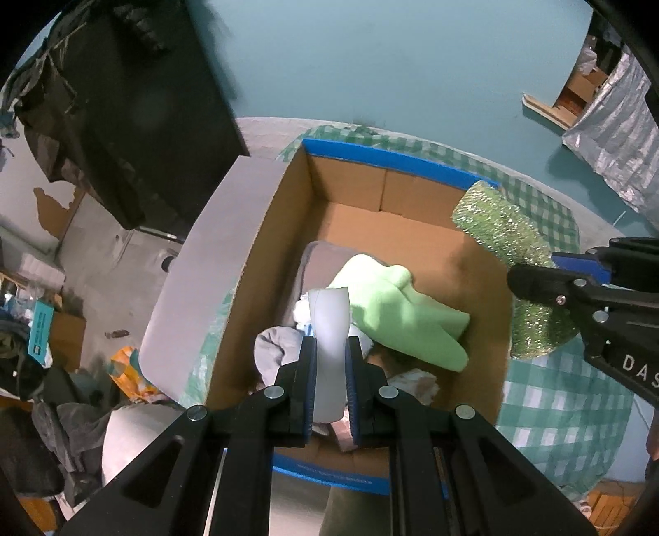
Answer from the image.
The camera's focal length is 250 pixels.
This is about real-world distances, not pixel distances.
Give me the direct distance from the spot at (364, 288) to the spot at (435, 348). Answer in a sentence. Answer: Measured point to point, the spot at (364, 288) and the spot at (435, 348) are 9.6 centimeters apart.
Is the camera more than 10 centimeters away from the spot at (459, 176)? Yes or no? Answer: yes
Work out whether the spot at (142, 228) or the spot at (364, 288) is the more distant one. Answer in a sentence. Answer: Of the spot at (142, 228) and the spot at (364, 288), the more distant from the viewpoint is the spot at (142, 228).
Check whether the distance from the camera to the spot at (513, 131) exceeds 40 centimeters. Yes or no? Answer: yes
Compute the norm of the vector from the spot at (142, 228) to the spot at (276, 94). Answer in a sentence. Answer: Going straight from the spot at (142, 228) to the spot at (276, 94) covers 108.9 centimeters.
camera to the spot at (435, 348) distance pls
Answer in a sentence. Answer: By my estimate, the spot at (435, 348) is 22.9 centimeters from the camera.
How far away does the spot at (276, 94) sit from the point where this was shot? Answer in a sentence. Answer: The camera is separated from the spot at (276, 94) by 69.9 centimeters.
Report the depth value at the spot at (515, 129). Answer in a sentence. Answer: Relative to the camera, the spot at (515, 129) sits at a depth of 52.7 centimeters.
